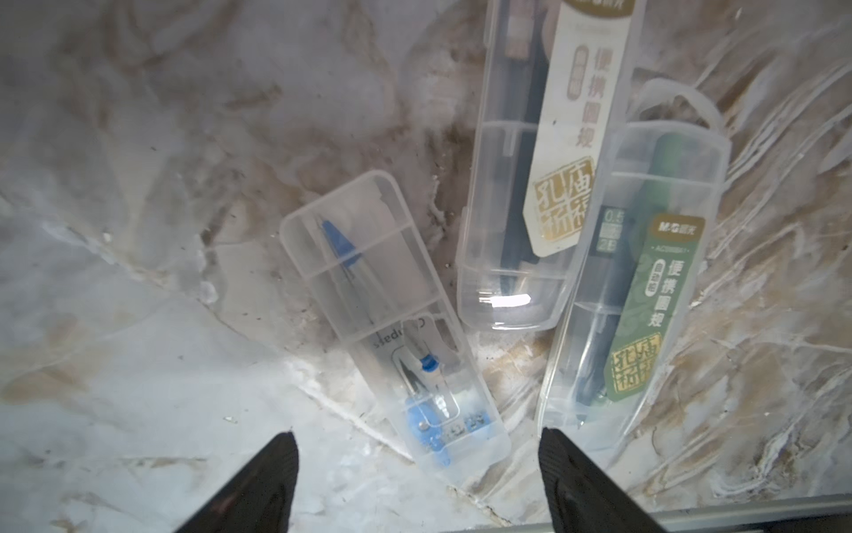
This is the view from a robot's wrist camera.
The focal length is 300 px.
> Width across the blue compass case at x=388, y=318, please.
approx. 4.7 cm
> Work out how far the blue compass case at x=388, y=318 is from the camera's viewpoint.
approx. 12.5 cm
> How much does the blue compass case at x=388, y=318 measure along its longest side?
approx. 14.7 cm
